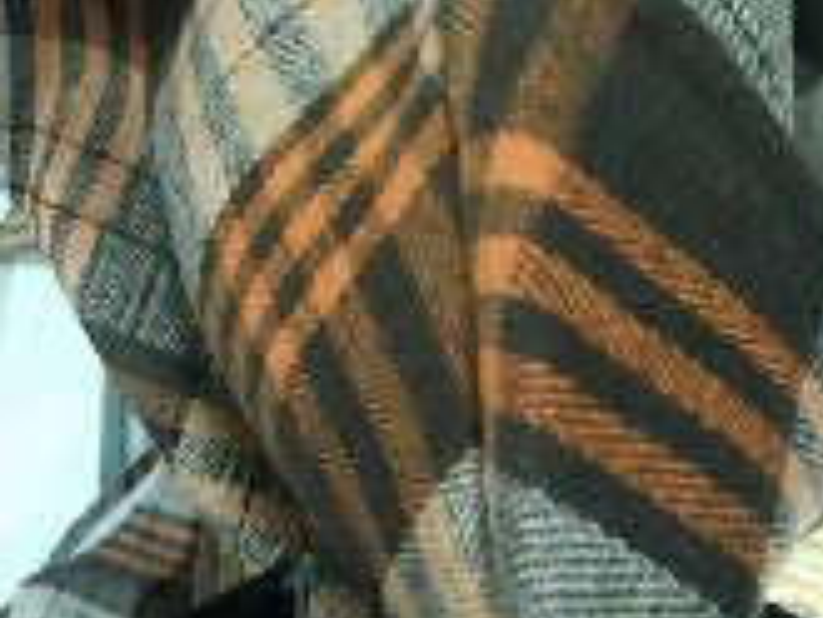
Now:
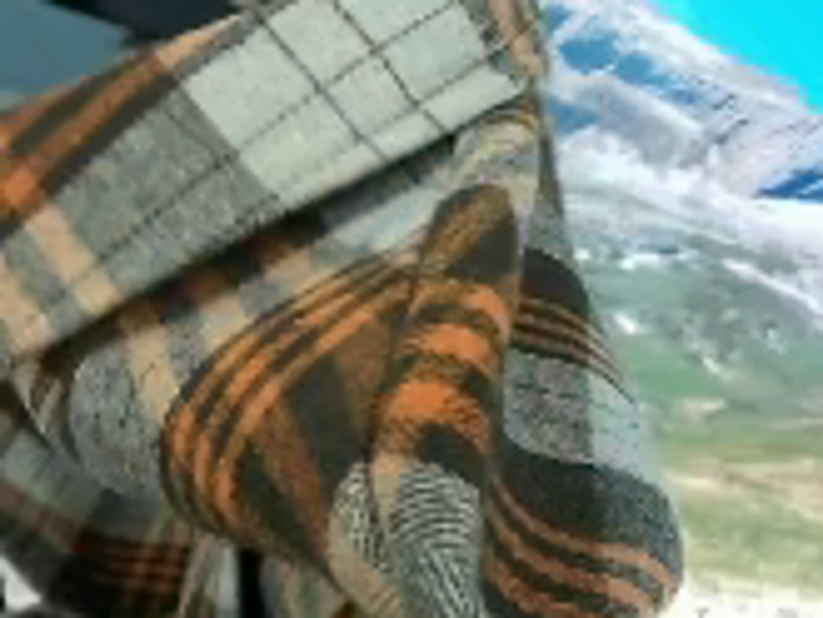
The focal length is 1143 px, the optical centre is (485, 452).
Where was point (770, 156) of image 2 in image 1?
out of view
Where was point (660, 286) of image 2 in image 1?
out of view
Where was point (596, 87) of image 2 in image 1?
out of view
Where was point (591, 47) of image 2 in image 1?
out of view
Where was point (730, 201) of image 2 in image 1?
out of view
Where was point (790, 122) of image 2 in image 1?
out of view
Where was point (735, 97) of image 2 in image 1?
out of view
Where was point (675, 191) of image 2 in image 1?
out of view
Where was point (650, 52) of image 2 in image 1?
out of view
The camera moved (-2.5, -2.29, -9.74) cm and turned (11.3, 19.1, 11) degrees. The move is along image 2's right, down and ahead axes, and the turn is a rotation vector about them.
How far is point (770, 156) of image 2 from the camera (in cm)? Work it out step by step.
In image 1: out of view, so can't triangulate
Depth ≈ 66.3 cm
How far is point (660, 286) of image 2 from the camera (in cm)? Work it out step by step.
In image 1: out of view, so can't triangulate
Depth ≈ 62.4 cm
